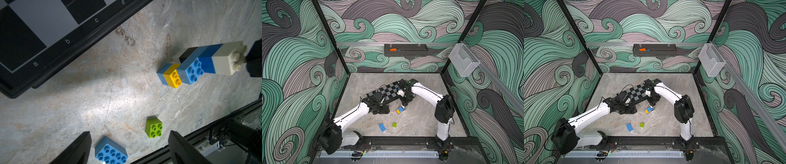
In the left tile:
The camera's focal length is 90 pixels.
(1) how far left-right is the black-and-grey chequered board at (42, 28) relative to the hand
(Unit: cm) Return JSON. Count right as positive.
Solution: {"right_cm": -8.7}
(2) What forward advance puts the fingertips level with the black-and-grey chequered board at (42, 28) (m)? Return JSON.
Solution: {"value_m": 0.043}
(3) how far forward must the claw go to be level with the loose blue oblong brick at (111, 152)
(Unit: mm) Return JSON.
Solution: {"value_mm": 37}
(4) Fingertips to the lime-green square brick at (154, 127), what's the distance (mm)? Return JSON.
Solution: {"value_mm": 127}
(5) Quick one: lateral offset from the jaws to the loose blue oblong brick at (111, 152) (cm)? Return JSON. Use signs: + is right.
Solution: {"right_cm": -3.4}
